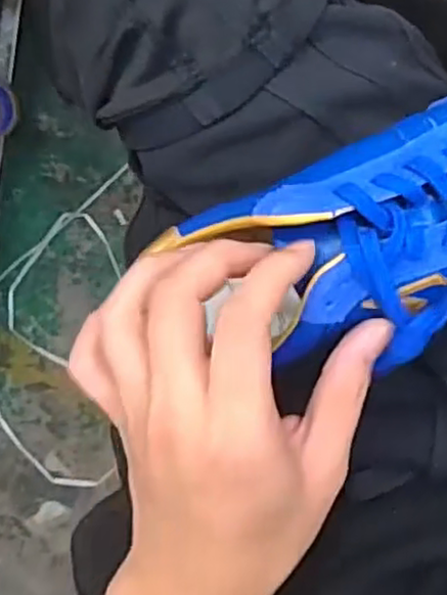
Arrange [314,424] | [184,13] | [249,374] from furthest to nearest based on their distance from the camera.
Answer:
[184,13] → [314,424] → [249,374]

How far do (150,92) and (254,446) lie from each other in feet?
0.62

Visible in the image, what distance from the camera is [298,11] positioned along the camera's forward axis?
0.33 meters

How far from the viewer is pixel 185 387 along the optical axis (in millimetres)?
267

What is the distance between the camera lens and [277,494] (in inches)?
10.77

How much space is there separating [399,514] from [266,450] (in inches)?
4.75

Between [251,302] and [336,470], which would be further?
[336,470]

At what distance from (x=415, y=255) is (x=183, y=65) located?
0.498 feet

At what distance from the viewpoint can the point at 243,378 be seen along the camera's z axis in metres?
0.26

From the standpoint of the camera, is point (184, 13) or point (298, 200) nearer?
point (298, 200)

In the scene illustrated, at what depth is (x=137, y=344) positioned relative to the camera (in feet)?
0.91

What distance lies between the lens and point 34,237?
1.10 metres

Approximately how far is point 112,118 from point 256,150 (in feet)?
0.28

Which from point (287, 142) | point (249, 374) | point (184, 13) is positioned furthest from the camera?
point (287, 142)

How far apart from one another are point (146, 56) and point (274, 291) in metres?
0.15

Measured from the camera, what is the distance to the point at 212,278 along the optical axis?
276mm

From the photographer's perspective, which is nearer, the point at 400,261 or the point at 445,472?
the point at 400,261

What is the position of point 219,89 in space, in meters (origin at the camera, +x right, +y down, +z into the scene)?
(-0.002, -0.104, 0.342)

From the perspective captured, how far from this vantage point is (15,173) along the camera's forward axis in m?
1.08

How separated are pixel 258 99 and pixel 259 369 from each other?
147 millimetres

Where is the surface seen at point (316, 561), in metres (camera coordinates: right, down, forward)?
(0.045, 0.123, 0.357)

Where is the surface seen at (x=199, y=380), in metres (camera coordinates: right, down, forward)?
(-0.008, 0.029, 0.267)

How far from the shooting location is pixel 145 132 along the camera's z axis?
1.250ft
